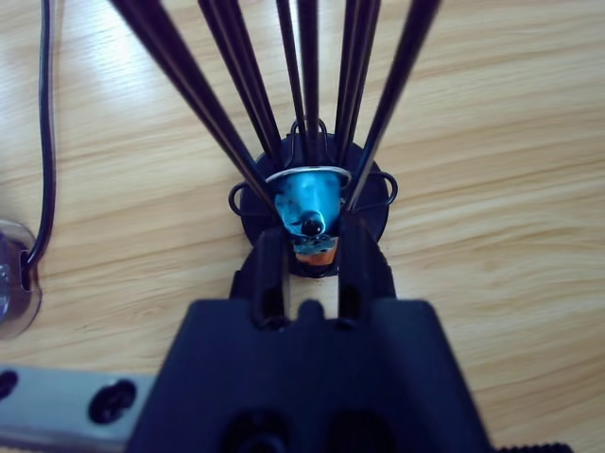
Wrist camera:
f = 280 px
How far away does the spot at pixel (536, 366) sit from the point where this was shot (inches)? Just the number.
7.8
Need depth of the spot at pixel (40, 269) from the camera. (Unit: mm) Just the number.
213
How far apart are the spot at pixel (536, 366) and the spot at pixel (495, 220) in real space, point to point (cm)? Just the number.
10.9
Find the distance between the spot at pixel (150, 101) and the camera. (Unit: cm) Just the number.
23.1
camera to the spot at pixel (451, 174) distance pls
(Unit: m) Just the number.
0.219
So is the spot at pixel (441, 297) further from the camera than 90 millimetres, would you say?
Yes.
